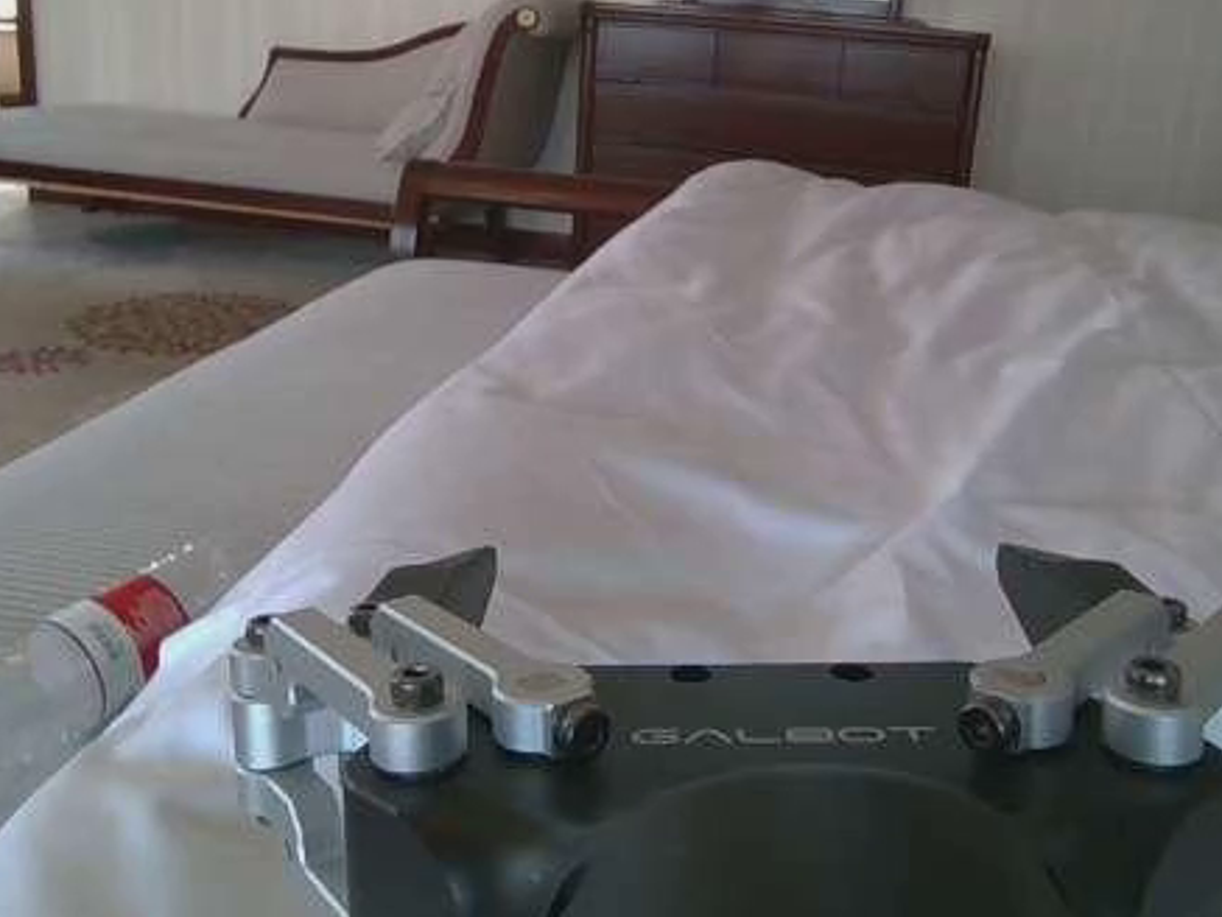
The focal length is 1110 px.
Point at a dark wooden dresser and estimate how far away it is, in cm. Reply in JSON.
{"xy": [689, 85], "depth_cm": 317.9}
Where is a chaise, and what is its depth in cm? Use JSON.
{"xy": [314, 149], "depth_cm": 322.4}
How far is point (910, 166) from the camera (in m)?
3.156
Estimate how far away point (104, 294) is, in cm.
291.1
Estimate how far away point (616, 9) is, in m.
3.156
